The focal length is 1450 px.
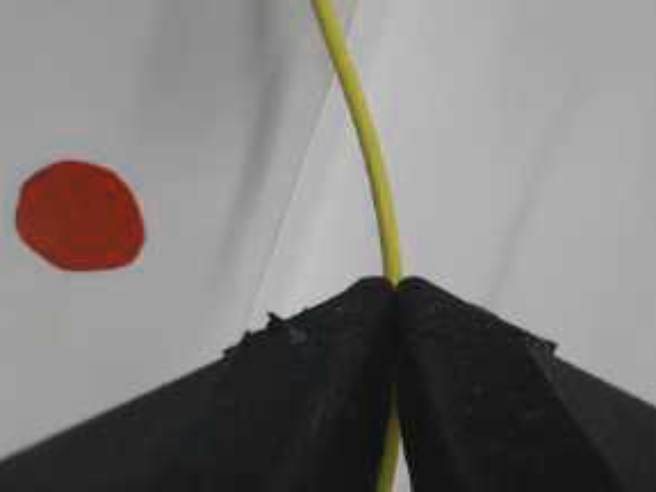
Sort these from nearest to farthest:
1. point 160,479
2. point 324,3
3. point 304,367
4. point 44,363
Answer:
point 160,479 < point 304,367 < point 324,3 < point 44,363

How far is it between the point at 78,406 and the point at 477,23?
0.079m

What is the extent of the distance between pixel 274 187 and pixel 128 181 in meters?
0.019

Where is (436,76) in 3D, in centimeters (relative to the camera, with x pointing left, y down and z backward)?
(-1.6, -2.5, -21.2)

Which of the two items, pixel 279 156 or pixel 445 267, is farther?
pixel 445 267

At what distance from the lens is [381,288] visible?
0.158m

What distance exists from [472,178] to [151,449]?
0.444 feet

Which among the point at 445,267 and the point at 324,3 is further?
the point at 445,267

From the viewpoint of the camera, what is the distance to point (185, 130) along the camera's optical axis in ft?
0.623

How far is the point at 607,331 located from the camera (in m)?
0.228

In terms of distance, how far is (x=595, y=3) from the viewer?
0.687 ft

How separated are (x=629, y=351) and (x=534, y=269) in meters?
0.022

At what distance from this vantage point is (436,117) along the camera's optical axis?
0.704 ft

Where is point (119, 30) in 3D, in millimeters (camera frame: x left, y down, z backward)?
(26, -27, -184)

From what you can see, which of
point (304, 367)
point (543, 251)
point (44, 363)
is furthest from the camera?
point (543, 251)

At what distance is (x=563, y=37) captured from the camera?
0.211 m

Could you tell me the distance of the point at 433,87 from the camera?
21.3cm

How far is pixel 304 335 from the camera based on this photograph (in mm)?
127

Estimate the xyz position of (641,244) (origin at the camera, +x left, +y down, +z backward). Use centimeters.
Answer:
(-4.9, 0.0, -22.3)

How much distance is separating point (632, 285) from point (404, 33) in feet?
0.178

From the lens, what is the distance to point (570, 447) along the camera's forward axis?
0.094 meters
